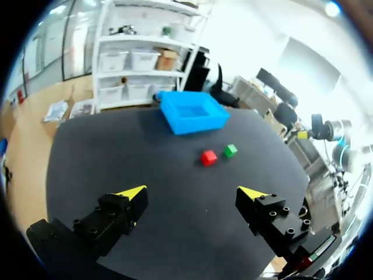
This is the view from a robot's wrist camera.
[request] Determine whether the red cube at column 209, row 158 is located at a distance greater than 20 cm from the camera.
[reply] Yes.
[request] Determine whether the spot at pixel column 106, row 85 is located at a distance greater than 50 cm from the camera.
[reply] Yes.
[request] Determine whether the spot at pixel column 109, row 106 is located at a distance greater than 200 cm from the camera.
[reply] No.
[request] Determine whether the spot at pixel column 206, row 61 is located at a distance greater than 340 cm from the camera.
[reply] No.
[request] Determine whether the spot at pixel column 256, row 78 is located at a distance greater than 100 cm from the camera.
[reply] Yes.
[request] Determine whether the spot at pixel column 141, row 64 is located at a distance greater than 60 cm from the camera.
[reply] Yes.
